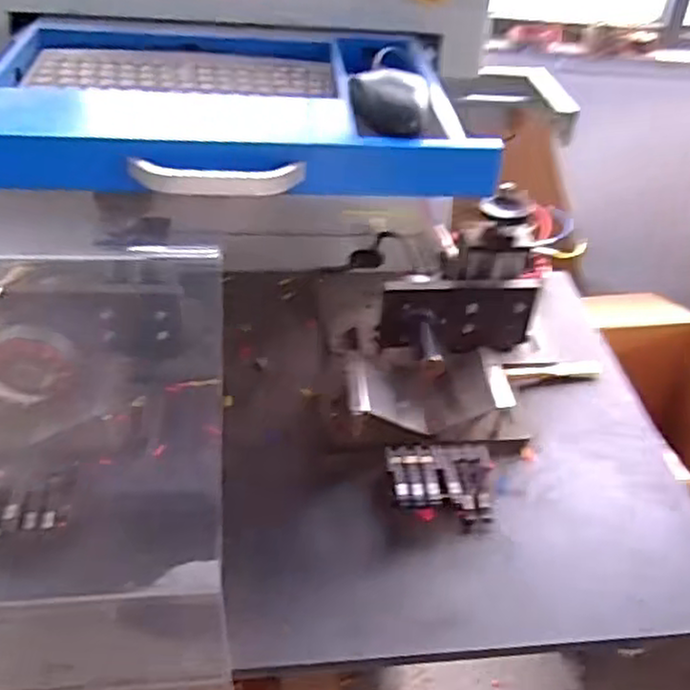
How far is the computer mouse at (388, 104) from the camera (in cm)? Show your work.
Endpoints: (349, 102), (429, 102)
True size ≈ 7.0 cm
Apparent size = 429 - 349 = 80 px
Focal length ≈ 730 px
Depth = focal length · true size / apparent size = 730 · 7.0 / 80 = 63.9 cm
